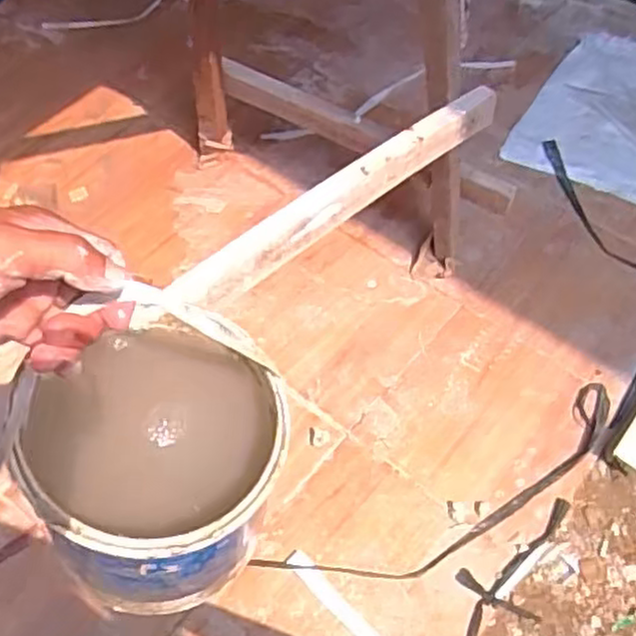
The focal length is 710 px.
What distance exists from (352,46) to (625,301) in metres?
0.904

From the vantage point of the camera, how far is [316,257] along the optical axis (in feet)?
4.860

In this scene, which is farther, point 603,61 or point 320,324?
point 603,61

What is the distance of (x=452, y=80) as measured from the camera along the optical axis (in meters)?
1.754

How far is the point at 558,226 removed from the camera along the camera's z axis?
60.22 inches

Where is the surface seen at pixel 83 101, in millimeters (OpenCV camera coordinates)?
(-547, -506, 1692)

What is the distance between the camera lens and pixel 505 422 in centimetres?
128.1

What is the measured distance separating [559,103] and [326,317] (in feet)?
2.678

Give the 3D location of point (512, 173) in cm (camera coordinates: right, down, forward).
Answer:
(43.8, -32.5, 158.5)

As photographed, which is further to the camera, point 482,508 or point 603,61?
point 603,61

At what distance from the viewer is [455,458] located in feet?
4.110

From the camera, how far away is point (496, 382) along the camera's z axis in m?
1.330

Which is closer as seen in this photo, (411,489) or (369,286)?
(411,489)

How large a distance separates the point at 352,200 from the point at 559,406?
589mm

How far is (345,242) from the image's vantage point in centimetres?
150.5

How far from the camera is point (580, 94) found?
1.706m

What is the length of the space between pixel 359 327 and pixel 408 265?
0.181m

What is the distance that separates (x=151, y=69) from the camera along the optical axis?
1813 millimetres

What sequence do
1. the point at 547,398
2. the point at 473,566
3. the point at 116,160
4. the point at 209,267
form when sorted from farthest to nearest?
the point at 116,160 > the point at 547,398 > the point at 473,566 > the point at 209,267

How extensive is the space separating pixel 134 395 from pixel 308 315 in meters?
0.924

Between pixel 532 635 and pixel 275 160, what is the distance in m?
1.143

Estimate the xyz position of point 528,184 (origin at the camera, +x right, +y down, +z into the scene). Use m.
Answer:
(0.471, -0.299, 1.575)

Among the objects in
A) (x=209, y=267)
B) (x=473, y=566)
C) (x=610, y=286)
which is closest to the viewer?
(x=209, y=267)
